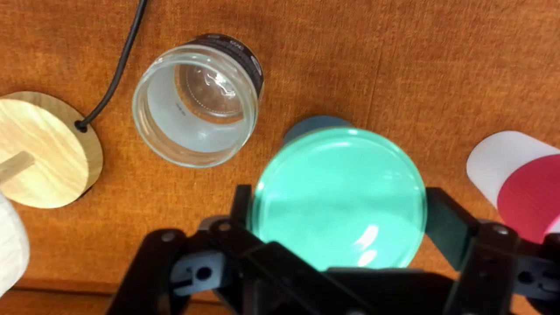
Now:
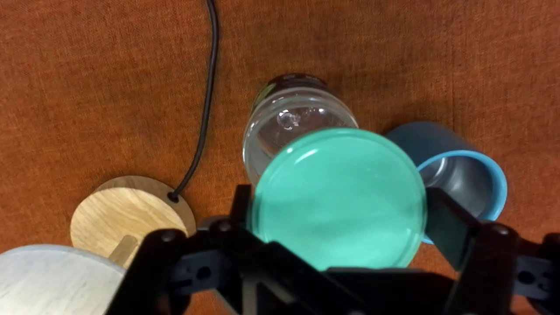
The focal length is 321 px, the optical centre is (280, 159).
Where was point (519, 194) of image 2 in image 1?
hidden
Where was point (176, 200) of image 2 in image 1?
[83, 130]
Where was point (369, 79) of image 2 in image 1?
[298, 63]
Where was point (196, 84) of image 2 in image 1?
[125, 17]
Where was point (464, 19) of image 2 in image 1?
[397, 30]
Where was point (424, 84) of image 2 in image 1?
[348, 82]
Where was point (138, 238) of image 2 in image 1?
[35, 157]
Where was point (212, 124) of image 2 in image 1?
[135, 63]
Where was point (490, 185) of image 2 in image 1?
hidden
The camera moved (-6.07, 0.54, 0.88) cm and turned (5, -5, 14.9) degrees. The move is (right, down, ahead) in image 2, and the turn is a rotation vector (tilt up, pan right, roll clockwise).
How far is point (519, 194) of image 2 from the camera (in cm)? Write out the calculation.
In image 1: hidden, so can't triangulate
Depth: about 34.2 cm
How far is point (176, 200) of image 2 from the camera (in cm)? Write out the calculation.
In image 1: (83, 130)
Lens distortion: small
With the camera's turn undone = (83, 130) rotated by (-5, 5, -14.9) degrees = (122, 204)
Disparity in x = 122 - 176 = -54 px
Pixels from centre = 122 - 280 = -158 px
Depth = (focal length * move right - pixels from centre * move ahead) / disparity = (321 * (-6.07) - (-158) * 0.88) / (-54) = (-1948.47 - (-139.04)) / (-54) = -1809.43 / (-54) = 33.5 cm
